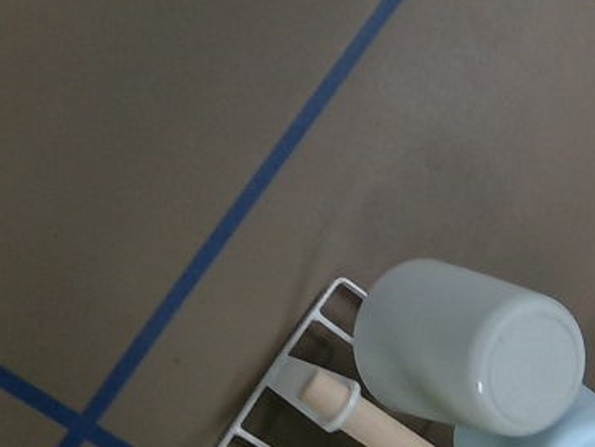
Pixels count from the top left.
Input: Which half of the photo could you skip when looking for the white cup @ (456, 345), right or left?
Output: Left
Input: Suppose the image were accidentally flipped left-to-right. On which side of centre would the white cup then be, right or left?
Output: Left
